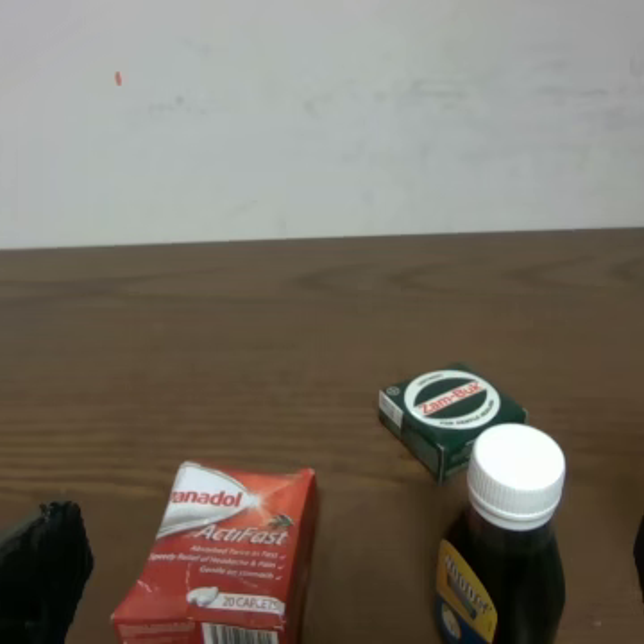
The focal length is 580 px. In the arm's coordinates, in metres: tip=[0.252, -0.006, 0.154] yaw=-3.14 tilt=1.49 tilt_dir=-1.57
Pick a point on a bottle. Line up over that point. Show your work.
Bottle: at (499, 584)
Where the gripper would land: below the picture
Error right in the picture ≈ 0.051 m
Error up in the picture ≈ 0.060 m
Picture right, in the arm's axes = (cos(yaw), sin(yaw)) = (cos(-3.14), sin(-3.14)) = (-1.000, -0.002)
Picture up, in the arm's axes = (-sin(yaw), cos(yaw)) = (0.002, -1.000)
Move = error right * picture right + error up * picture up = 0.051 * (-1.000, -0.002) + 0.060 * (0.002, -1.000) = (-0.051, -0.060) m
Target = tip + move = (0.252, -0.006) + (-0.051, -0.060) = (0.201, -0.066) m
Length of the move = sqrt((-0.051)^2 + (-0.060)^2) = 0.079 m
Lined up before the move (within 0.02 m)? 0.079 >= 0.02, so no
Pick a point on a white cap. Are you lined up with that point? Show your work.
White cap: at (516, 474)
Where the gripper would land: below the picture
Error right in the picture ≈ 0.052 m
Error up in the picture ≈ 0.067 m
Picture right, in the arm's axes = (cos(yaw), sin(yaw)) = (cos(-3.14), sin(-3.14)) = (-1.000, -0.002)
Picture up, in the arm's axes = (-sin(yaw), cos(yaw)) = (0.002, -1.000)
Move = error right * picture right + error up * picture up = 0.052 * (-1.000, -0.002) + 0.067 * (0.002, -1.000) = (-0.052, -0.067) m
Target = tip + move = (0.252, -0.006) + (-0.052, -0.067) = (0.200, -0.073) m
Length of the move = sqrt((-0.052)^2 + (-0.067)^2) = 0.085 m
Lined up (within 0.02 m)? 0.085 >= 0.02, so no
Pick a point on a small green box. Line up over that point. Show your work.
Small green box: at (444, 405)
Where the gripper would land: below the picture
Error right in the picture ≈ 0.055 m
Error up in the picture ≈ 0.206 m
Picture right, in the arm's axes = (cos(yaw), sin(yaw)) = (cos(-3.14), sin(-3.14)) = (-1.000, -0.002)
Picture up, in the arm's axes = (-sin(yaw), cos(yaw)) = (0.002, -1.000)
Move = error right * picture right + error up * picture up = 0.055 * (-1.000, -0.002) + 0.206 * (0.002, -1.000) = (-0.055, -0.206) m
Target = tip + move = (0.252, -0.006) + (-0.055, -0.206) = (0.197, -0.212) m
Length of the move = sqrt((-0.055)^2 + (-0.206)^2) = 0.213 m
Lined up before the move (within 0.02 m)? 0.213 >= 0.02, so no
